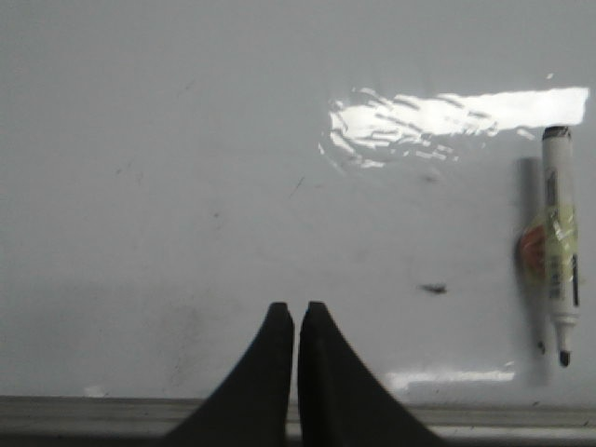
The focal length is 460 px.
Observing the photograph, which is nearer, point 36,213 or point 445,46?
point 36,213

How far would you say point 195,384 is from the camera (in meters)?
0.256

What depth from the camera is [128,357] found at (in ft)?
0.855

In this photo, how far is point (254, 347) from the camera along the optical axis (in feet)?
0.288

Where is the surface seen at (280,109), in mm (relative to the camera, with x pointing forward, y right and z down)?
(301, -12, -63)

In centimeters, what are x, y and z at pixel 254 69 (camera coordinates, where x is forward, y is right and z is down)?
(30.9, -2.9, -9.1)

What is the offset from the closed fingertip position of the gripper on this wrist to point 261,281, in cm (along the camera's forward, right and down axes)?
(15.4, -2.2, 1.2)

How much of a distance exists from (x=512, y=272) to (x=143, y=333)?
0.214 metres

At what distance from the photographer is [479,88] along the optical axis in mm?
301

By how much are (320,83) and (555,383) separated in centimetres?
22.3

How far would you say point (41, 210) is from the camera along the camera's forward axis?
28.6cm

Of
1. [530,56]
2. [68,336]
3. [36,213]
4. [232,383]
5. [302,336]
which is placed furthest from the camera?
[530,56]

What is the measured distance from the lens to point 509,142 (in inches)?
11.39

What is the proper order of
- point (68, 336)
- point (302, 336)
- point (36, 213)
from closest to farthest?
point (302, 336) → point (68, 336) → point (36, 213)

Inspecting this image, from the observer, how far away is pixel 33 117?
30.3 cm

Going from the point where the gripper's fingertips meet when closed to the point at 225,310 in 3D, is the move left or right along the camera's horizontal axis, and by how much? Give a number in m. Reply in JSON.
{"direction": "left", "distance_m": 0.042}

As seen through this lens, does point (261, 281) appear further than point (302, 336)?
Yes

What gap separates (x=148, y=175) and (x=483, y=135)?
213mm

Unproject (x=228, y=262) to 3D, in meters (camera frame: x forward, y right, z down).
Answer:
(0.274, -0.042, 0.034)

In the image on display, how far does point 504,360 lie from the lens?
0.253m

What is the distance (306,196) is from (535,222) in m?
0.134

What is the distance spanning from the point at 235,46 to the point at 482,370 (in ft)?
0.828

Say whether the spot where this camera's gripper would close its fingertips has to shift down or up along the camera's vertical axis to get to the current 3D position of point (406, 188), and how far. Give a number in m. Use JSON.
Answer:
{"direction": "up", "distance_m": 0.043}

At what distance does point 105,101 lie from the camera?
1.001 ft

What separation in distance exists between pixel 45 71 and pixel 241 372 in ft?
1.005

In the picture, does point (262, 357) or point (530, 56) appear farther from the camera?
point (530, 56)

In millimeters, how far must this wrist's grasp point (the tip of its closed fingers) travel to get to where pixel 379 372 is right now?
157
